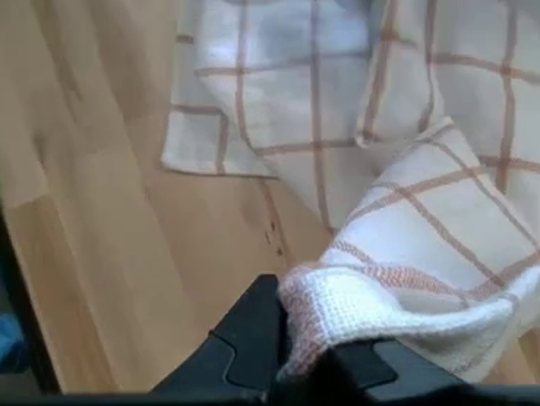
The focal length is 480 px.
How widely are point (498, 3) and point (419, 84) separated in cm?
8.1

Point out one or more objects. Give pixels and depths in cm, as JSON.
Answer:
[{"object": "towel", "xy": [316, 299], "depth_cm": 8.7}]

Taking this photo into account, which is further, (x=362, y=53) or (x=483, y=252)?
(x=362, y=53)

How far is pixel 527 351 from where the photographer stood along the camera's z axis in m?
0.342

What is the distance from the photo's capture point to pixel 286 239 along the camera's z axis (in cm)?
37.4

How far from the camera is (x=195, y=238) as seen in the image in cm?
38.6

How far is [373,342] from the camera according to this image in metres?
0.072

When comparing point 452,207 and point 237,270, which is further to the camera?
point 237,270

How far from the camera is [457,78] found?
1.044 feet

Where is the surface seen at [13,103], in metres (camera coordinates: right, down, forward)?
(-0.236, -0.091, 0.421)

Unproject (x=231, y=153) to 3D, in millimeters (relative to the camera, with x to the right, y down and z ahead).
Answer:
(-32, -40, 384)

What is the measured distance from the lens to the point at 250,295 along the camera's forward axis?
90mm

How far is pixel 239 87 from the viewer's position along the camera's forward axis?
1.193ft

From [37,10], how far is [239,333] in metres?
0.451

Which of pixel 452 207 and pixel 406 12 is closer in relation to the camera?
pixel 452 207

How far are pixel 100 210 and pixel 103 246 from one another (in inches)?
1.25

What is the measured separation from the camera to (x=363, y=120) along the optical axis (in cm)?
32.4

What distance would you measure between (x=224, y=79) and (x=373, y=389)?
0.334 metres
